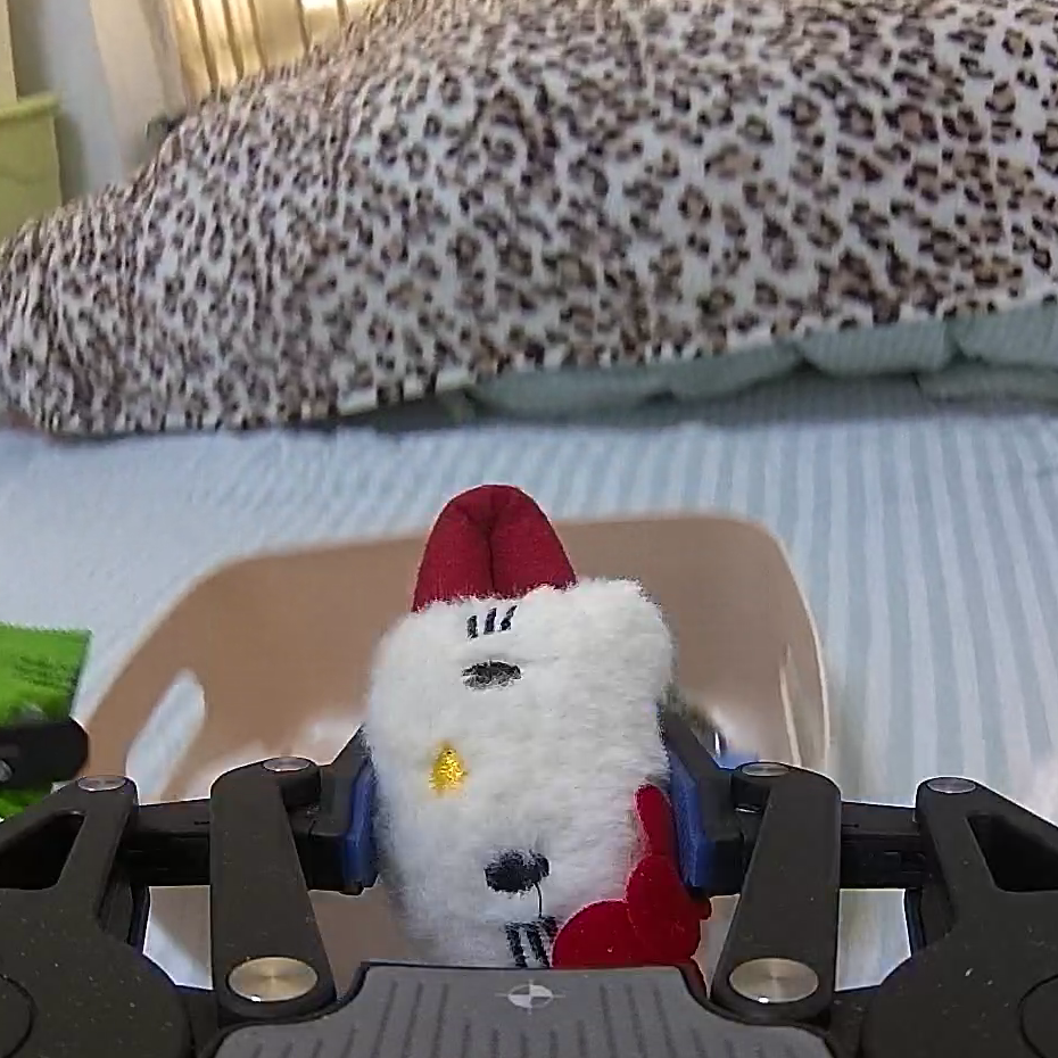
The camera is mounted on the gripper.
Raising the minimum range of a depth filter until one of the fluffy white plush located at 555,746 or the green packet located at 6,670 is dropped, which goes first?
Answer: the fluffy white plush
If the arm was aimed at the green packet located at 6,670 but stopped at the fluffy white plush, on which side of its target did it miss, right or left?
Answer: right
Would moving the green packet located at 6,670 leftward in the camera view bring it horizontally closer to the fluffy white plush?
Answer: no
